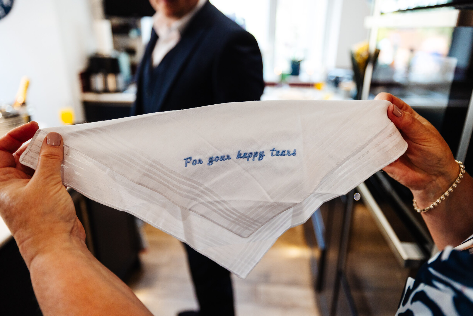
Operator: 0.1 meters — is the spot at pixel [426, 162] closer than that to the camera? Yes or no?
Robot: No.
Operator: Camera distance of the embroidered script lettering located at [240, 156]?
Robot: Approximately 0.316 meters.
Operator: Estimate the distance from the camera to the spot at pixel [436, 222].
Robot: Approximately 0.350 meters.
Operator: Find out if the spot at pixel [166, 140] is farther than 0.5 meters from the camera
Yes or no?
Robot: No.
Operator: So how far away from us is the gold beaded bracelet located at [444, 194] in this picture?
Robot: Approximately 0.346 meters.
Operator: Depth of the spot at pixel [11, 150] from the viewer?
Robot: Approximately 0.328 meters.
